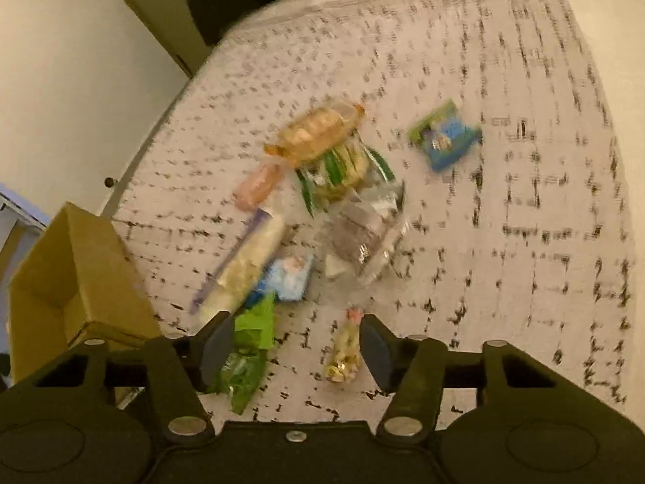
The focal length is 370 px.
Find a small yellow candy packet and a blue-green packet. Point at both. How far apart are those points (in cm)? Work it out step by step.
Small yellow candy packet: pixel (343, 350), depth ≈ 22.2 cm
Blue-green packet: pixel (443, 140), depth ≈ 25.7 cm
Offset in the image plane ≈ 16.5 cm
Depth offset = 25.7 - 22.2 = 3.5 cm
Distance = √(offset in the image plane² + depth offset²) = √(16.5² + 3.5²) = 16.9 cm
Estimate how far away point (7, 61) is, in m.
0.919
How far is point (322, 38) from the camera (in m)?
0.456
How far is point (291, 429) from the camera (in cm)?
5.7
